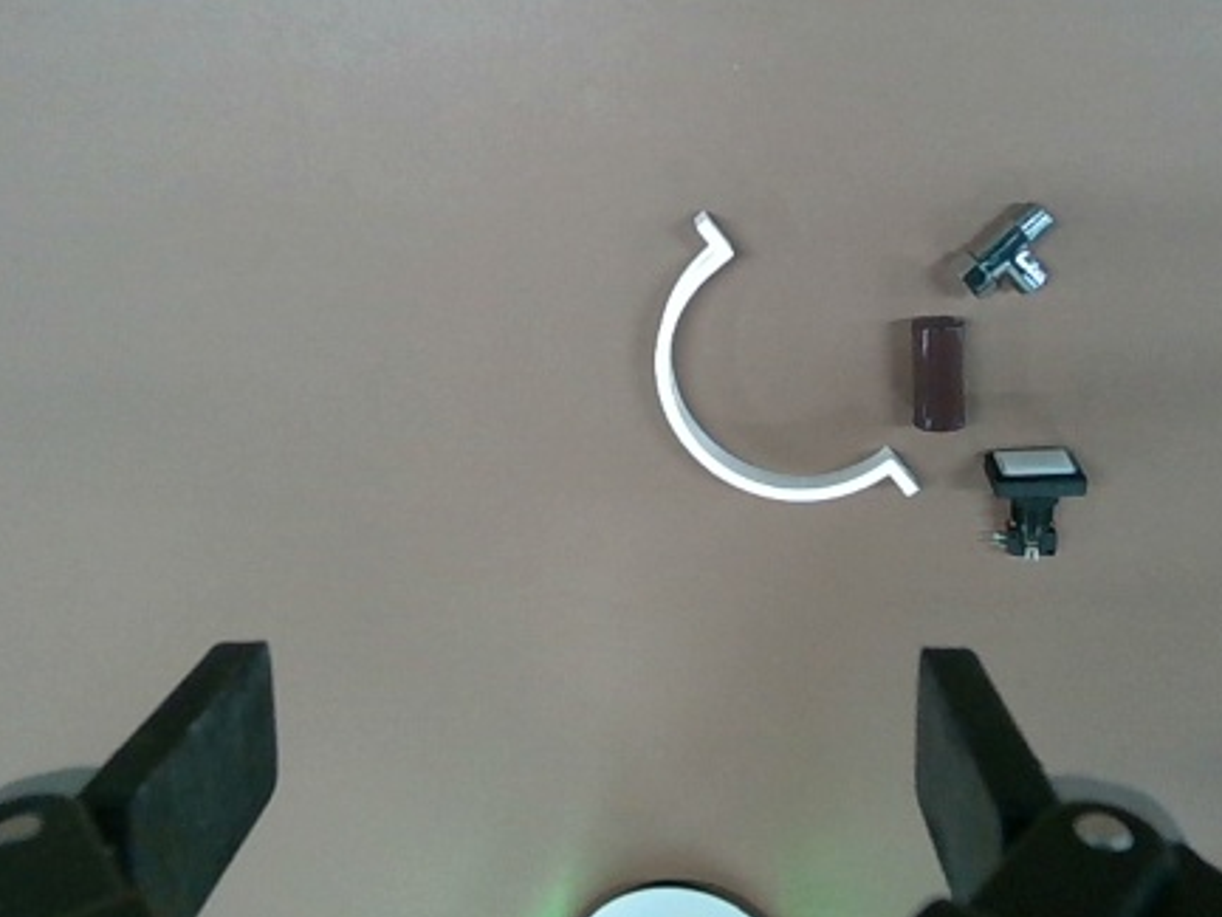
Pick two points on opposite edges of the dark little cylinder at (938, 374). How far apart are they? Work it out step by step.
True size ≈ 6.4 cm
Opposite edges: (938, 317), (938, 430)
Apparent size = 430 − 317 = 113 px
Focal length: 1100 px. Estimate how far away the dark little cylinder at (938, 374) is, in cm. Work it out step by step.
Distance from the camera = focal length × true size ÷ apparent size = 1100 × 6.4 ÷ 113 = 62.3 cm
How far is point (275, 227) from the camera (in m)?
0.65
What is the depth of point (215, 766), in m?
0.13
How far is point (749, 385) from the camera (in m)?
0.64
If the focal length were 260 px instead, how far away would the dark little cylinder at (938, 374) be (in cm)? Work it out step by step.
Distance from the camera = focal length × true size ÷ apparent size = 260 × 6.4 ÷ 113 = 14.7 cm
